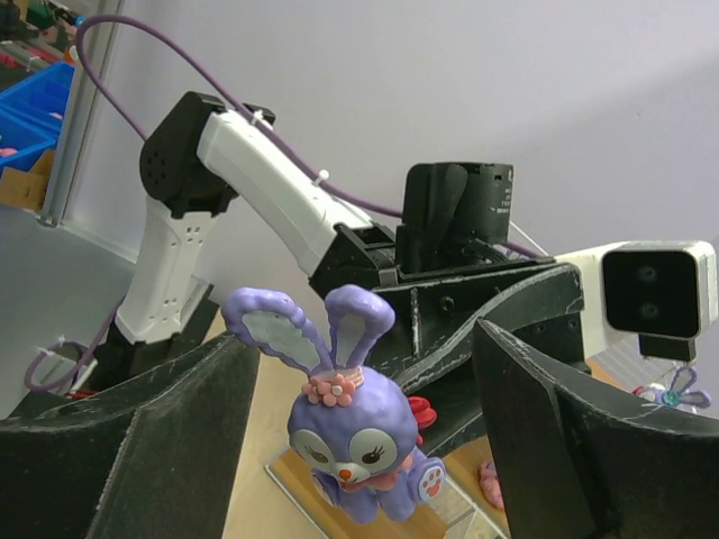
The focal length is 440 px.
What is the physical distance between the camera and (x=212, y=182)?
457mm

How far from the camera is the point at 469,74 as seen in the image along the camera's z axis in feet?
2.173

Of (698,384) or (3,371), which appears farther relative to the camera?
(698,384)

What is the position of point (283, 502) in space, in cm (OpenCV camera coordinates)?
(-12.7, 33.8, 65.6)

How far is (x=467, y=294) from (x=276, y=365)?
698 millimetres

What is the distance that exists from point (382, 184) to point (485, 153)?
0.179 meters

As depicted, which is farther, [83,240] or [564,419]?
[83,240]

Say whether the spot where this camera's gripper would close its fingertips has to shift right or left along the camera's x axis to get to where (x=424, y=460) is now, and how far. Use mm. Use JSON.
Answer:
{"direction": "right", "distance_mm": 19}

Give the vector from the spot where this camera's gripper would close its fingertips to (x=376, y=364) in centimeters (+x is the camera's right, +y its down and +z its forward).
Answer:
(0.5, 1.7, 2.6)

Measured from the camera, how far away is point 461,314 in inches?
8.23

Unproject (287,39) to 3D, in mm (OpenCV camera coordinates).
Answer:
(-119, -346, 642)

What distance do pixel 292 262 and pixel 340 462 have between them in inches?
30.52

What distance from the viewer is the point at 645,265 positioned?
20.2cm

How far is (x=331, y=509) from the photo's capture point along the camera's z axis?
2.222 feet

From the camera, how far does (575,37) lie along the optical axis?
0.633m

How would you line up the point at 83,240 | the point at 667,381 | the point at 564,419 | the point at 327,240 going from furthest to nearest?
the point at 83,240 → the point at 667,381 → the point at 327,240 → the point at 564,419

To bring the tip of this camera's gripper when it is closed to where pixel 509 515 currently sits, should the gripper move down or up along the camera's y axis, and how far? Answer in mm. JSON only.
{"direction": "down", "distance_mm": 44}

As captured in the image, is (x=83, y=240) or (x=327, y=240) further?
(x=83, y=240)

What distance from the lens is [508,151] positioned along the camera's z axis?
72.4 cm

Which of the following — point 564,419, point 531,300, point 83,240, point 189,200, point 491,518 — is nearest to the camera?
point 564,419

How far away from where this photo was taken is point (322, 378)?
0.113 m

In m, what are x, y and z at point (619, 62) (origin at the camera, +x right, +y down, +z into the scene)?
(0.373, -0.318, 0.648)

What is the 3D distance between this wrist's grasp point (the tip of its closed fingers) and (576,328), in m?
0.120

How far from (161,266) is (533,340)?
0.424 metres

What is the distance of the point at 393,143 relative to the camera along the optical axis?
0.721 meters

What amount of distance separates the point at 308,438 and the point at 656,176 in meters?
0.825
